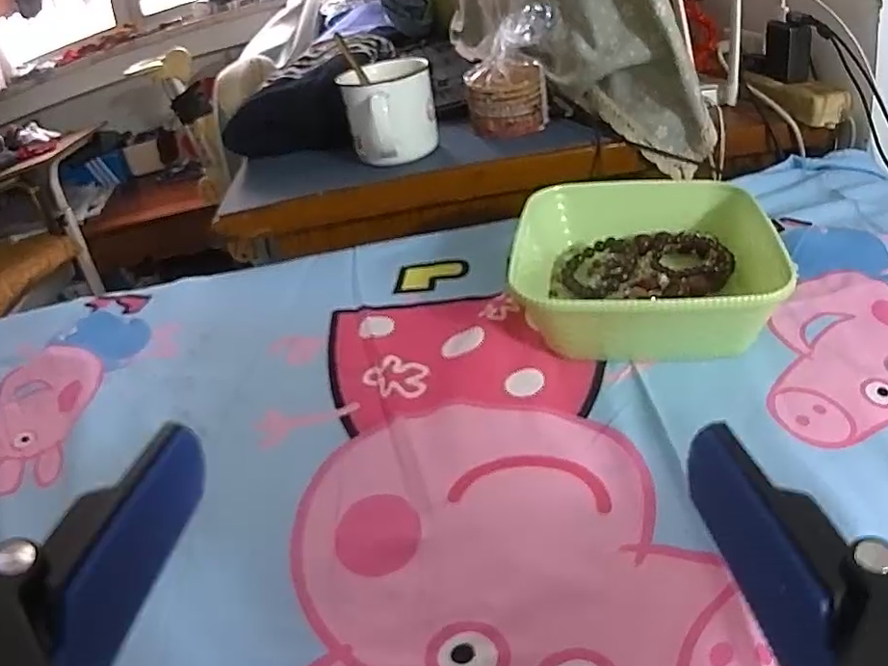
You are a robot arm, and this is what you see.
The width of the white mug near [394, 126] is 81 millimeters.
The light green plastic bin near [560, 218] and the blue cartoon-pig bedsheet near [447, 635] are 316 millimeters apart.
